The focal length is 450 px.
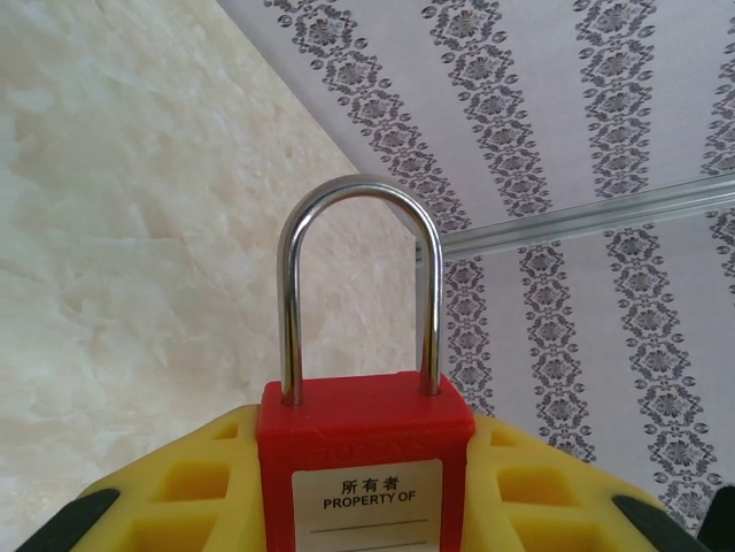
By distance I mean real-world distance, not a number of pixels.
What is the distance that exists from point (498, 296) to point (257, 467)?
74.1 cm

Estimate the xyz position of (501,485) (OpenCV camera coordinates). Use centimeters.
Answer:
(2.3, 3.3, 7.2)

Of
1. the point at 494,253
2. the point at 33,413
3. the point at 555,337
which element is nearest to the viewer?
the point at 33,413

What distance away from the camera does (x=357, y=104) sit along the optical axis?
1.833 ft

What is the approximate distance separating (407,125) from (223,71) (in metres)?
0.25

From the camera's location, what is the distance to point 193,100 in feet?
1.25

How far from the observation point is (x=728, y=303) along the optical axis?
0.61m

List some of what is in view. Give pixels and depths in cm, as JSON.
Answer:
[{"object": "red padlock", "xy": [365, 429], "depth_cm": 7.7}]

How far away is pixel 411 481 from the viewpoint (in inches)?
3.17

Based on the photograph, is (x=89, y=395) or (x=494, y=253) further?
(x=494, y=253)

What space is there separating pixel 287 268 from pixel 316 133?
51.5 cm

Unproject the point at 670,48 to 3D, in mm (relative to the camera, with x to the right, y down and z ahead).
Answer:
(329, -245, 474)

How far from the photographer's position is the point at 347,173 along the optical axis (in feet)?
2.04

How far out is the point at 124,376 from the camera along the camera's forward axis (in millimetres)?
286

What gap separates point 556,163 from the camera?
2.120 ft

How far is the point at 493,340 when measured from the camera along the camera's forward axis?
74.6 centimetres

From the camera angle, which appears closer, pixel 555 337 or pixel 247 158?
pixel 247 158

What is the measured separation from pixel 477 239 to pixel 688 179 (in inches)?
12.68
